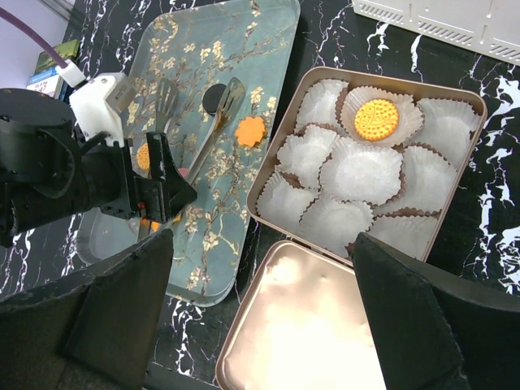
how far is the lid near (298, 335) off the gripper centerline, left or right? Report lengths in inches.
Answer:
Close to 1.6 inches right.
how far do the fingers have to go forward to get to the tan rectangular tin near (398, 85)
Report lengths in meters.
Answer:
Roughly 0.210 meters ahead of the tips.
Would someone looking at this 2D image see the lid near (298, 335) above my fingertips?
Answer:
No.
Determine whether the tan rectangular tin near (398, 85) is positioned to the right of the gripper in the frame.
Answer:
Yes.
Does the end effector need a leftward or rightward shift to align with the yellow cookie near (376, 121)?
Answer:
The yellow cookie near (376, 121)? right.
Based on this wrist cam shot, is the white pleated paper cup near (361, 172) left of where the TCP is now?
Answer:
No.
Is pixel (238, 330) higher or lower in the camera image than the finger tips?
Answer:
In the camera image, pixel (238, 330) appears lower than the finger tips.
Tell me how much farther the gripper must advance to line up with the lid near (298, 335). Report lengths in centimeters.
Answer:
2.7 centimeters ahead.
